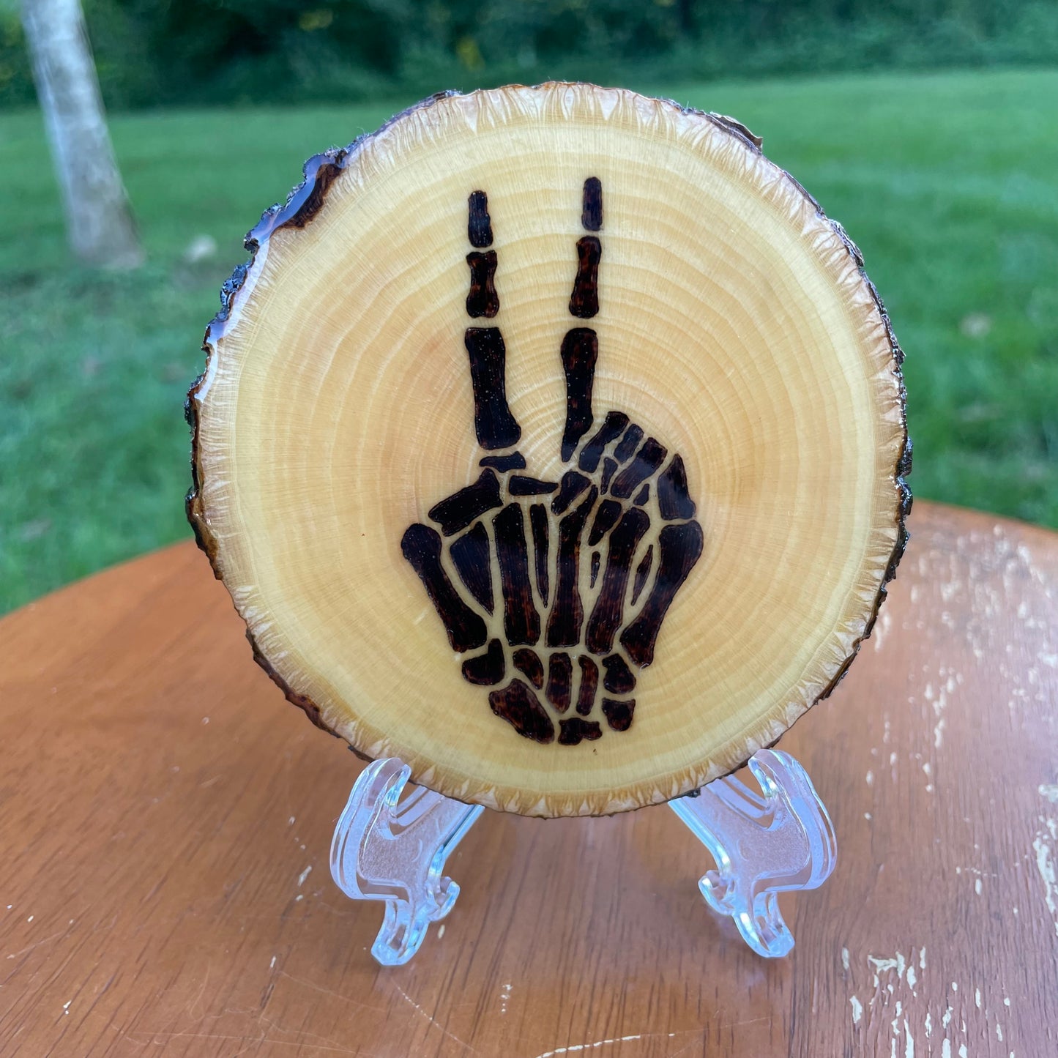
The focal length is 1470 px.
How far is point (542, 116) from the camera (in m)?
0.193
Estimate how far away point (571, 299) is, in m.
0.198
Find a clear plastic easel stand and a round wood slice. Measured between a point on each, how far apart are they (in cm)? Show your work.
Clear plastic easel stand: at (715, 817), depth ≈ 22.4 cm
Round wood slice: at (553, 449), depth ≈ 20.3 cm
Offset in the image plane ≈ 6.1 cm
Depth offset = 22.4 - 20.3 = 2.1 cm
Distance = √(offset in the image plane² + depth offset²) = √(6.1² + 2.1²) = 6.5 cm
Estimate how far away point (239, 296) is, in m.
0.193
